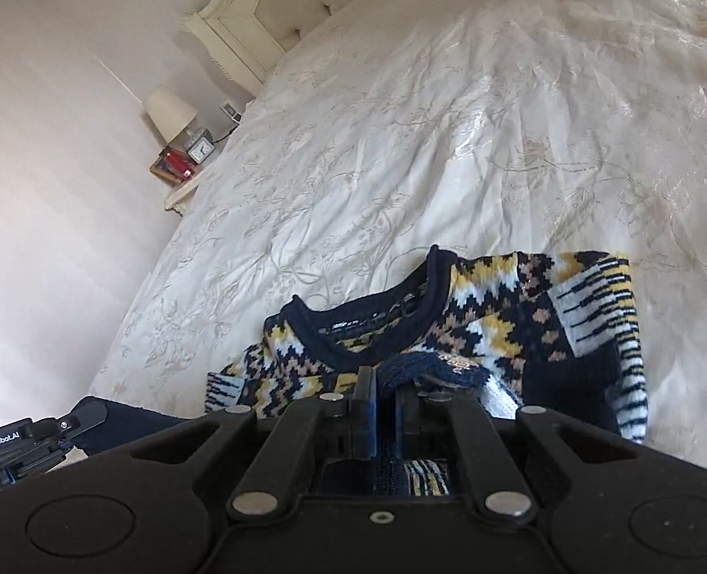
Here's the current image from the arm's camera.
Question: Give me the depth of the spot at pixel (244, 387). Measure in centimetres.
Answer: 45.4 cm

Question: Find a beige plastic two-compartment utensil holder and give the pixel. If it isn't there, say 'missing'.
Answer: missing

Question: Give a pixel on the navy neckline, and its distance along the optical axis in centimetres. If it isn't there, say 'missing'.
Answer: (374, 319), 40.2 cm

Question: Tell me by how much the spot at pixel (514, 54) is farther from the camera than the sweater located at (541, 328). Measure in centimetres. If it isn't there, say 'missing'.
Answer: 28.4 cm

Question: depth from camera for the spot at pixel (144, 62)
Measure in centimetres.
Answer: 165.8 cm

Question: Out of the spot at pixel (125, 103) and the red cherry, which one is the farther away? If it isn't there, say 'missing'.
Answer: missing

